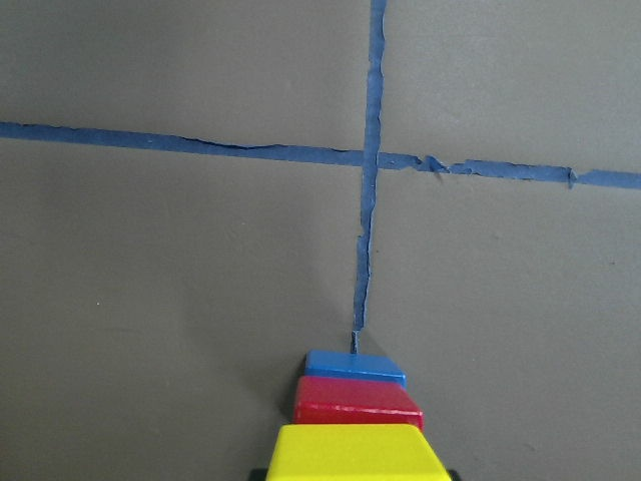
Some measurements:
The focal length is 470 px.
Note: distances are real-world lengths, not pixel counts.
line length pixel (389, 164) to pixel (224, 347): 15 cm
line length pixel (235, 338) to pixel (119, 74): 18 cm
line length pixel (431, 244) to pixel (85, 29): 25 cm
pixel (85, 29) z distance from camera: 29 cm
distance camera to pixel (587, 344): 28 cm
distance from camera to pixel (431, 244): 28 cm
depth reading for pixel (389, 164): 29 cm
